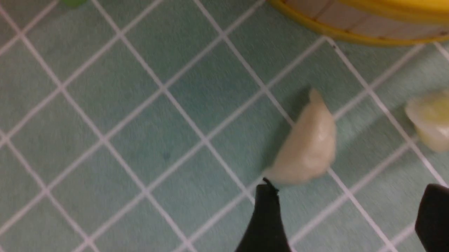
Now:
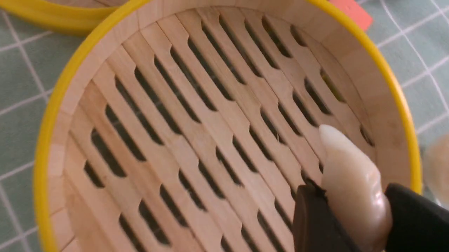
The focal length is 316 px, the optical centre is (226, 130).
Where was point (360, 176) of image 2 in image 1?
moved
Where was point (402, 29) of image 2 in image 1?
out of view
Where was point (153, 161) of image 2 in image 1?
out of view
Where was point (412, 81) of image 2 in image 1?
out of view
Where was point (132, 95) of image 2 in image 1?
out of view
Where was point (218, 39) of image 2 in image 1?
out of view
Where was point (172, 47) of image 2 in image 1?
out of view
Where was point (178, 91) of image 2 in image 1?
out of view
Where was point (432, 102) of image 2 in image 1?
out of view
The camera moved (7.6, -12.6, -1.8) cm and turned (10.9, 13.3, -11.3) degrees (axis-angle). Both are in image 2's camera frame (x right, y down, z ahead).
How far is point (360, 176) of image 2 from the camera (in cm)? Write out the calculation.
Match in image 1: it moved, so can't triangulate
Depth ≈ 10.3 cm
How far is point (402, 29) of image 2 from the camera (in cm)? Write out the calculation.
Match in image 1: out of view, so can't triangulate
Depth ≈ 29.8 cm
